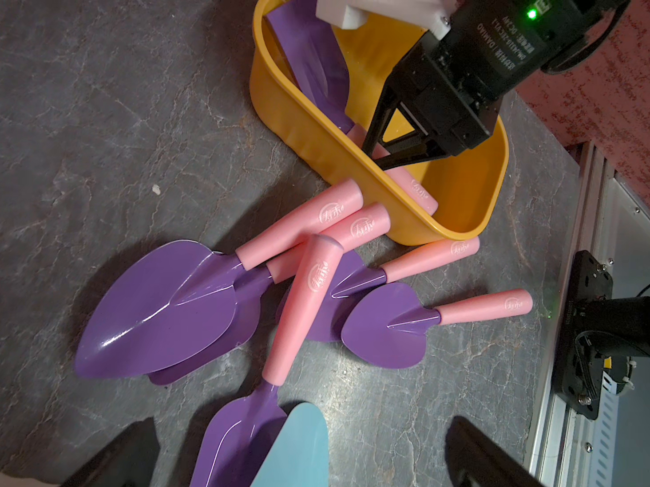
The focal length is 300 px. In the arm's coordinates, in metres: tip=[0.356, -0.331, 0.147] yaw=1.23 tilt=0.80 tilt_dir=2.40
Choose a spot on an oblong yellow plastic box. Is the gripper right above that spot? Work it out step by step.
Oblong yellow plastic box: at (281, 116)
Spot straight below the gripper: (230, 384)
Offset right in the picture ≈ 0.025 m
Offset up in the picture ≈ 0.192 m
Picture right, in the arm's axes = (cos(yaw), sin(yaw)) = (cos(1.23), sin(1.23)) = (0.334, 0.942)
Picture up, in the arm's axes = (-sin(yaw), cos(yaw)) = (-0.942, 0.334)
Move = offset right × picture right + offset up × picture up = 0.025 × (0.334, 0.942) + 0.192 × (-0.942, 0.334) = (-0.173, 0.088) m
New position = tip + move = (0.356, -0.331) + (-0.173, 0.088) = (0.183, -0.243) m
Length of the move = √((-0.173)² + 0.088²) = 0.194 m
Lined up (within 0.02 m)? 0.194 ≥ 0.02, so no
